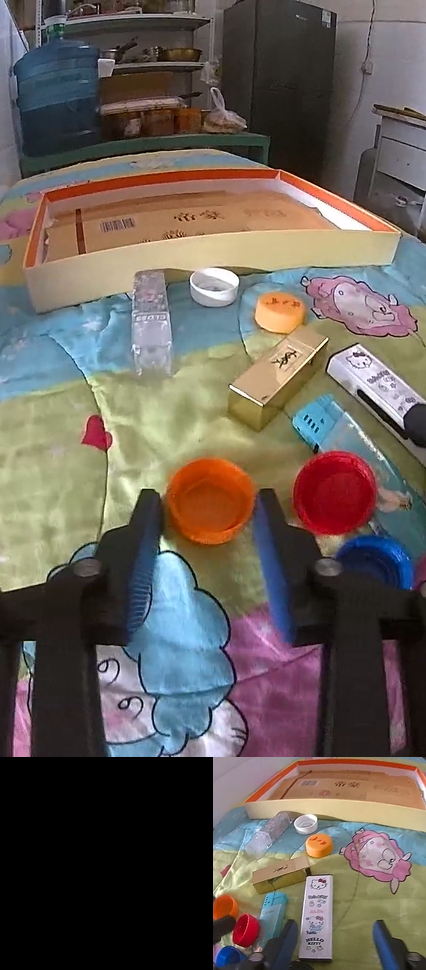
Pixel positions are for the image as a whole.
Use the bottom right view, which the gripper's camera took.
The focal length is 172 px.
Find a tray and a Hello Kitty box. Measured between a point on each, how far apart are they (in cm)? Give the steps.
Tray: at (340, 813), depth ≈ 21.6 cm
Hello Kitty box: at (318, 918), depth ≈ 13.4 cm
Gap in the image plane ≈ 11.9 cm
Depth gap = 21.6 − 13.4 = 8.2 cm
Total distance = √(gap in the image plane² + depth gap²) = √(11.9² + 8.2²) = 14.5 cm
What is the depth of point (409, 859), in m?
0.177
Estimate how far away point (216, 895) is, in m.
0.164
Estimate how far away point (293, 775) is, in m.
0.356
